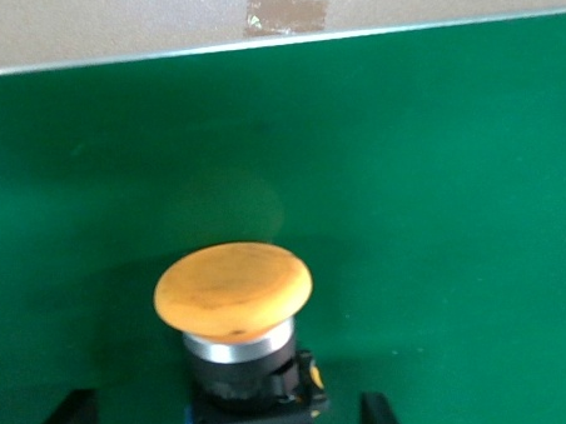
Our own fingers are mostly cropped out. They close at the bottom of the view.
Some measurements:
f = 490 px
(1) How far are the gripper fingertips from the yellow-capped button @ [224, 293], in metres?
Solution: 0.059
